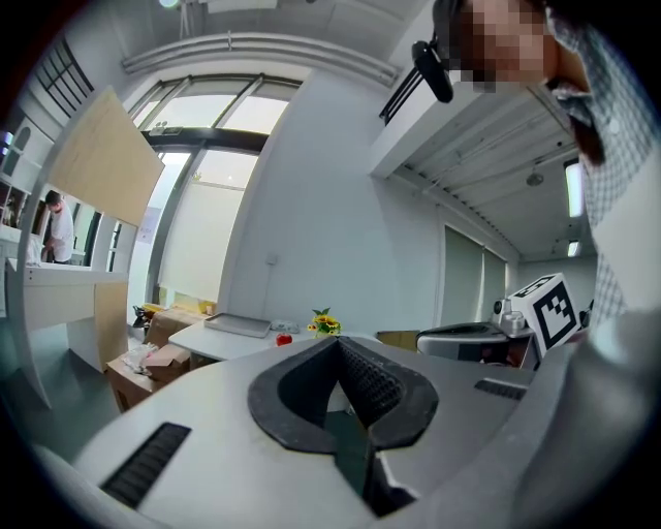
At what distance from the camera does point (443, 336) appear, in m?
~0.150 m

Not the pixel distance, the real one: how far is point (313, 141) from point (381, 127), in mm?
~1169 mm

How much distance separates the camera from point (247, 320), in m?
~0.977 m

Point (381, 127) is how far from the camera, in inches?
~70.6 in

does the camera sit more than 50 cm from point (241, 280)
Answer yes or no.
yes

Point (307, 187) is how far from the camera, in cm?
~137.6 cm

